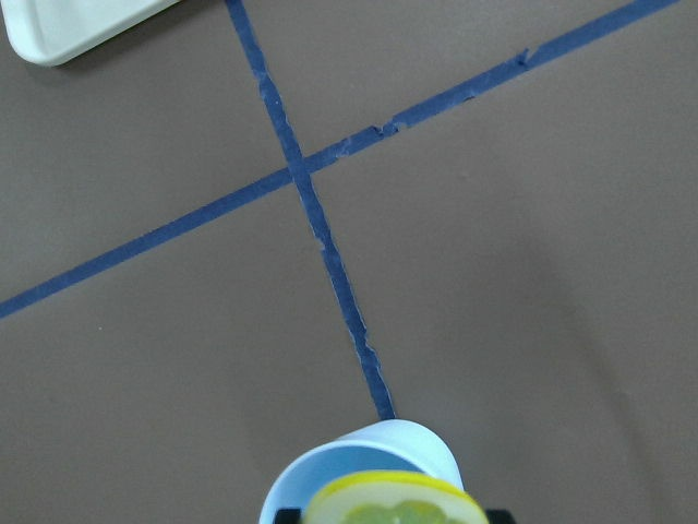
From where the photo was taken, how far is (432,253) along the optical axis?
258mm

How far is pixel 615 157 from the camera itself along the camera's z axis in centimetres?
23.9

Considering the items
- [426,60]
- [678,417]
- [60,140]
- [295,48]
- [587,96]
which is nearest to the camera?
[678,417]

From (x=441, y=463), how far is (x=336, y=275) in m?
0.108

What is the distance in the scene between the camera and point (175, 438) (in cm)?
28.8

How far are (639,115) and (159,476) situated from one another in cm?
31.6

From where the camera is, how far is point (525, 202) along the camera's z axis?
9.78 inches

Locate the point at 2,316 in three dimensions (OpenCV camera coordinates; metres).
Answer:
(-0.226, 0.036, 0.327)

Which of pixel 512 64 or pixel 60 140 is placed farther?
pixel 60 140

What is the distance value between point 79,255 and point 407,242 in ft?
0.676

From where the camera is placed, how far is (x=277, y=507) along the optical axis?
0.611ft

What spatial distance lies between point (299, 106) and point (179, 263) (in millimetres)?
114

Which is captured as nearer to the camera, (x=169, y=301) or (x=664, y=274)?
(x=664, y=274)

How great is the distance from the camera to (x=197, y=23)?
30.6 cm

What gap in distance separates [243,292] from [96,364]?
10.6 centimetres

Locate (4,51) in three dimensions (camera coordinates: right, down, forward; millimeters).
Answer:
(-238, -143, 345)

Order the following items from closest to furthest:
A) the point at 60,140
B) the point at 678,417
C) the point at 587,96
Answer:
the point at 678,417, the point at 587,96, the point at 60,140

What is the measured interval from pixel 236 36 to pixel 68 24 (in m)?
0.124

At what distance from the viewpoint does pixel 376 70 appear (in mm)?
274

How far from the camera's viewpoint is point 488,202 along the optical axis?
0.830 ft

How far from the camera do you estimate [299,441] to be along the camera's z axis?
0.269m

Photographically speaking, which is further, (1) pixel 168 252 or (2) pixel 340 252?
(1) pixel 168 252

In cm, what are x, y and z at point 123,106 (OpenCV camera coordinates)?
(-14.2, -9.6, 31.5)
